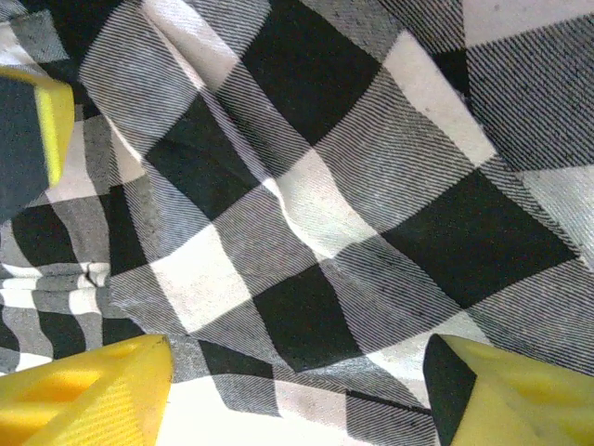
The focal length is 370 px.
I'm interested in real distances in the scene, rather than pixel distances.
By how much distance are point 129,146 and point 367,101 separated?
97 millimetres

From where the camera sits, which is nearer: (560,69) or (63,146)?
(560,69)

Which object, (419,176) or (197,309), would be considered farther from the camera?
(197,309)

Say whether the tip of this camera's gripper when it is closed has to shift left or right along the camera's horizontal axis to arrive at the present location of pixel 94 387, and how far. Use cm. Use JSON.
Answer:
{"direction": "left", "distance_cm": 3.7}

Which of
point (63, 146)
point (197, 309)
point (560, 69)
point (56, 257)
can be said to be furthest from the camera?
point (56, 257)

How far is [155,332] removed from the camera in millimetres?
180

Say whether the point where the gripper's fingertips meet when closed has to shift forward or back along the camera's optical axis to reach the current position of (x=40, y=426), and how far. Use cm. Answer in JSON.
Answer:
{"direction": "back", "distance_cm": 3.6}

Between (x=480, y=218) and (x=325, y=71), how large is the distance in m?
0.066

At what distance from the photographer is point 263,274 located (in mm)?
159

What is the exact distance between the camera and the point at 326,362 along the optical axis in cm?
15.4

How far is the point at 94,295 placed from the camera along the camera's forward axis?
213mm

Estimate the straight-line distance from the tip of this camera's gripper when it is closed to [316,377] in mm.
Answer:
76

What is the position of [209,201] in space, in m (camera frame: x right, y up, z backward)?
(-0.037, 0.009, -0.156)

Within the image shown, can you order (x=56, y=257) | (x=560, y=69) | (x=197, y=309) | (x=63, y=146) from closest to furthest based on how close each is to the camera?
(x=560, y=69), (x=63, y=146), (x=197, y=309), (x=56, y=257)

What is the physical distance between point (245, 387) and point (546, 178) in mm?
155

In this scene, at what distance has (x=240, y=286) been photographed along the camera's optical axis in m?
0.165

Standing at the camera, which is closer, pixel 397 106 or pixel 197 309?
pixel 397 106

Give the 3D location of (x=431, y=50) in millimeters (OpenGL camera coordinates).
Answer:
(40, 51, -106)

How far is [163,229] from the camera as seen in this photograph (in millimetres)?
166

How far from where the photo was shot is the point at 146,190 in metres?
0.169

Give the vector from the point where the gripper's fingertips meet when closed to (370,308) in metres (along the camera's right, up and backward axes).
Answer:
(0.027, 0.001, -0.045)

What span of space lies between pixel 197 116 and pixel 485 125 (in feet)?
0.323

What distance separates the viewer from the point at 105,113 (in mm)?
144

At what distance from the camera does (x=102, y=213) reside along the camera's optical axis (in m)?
0.202

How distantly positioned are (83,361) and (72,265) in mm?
184

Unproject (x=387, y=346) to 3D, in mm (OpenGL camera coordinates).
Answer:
(35, -47, -139)

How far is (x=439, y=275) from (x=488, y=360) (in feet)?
0.170
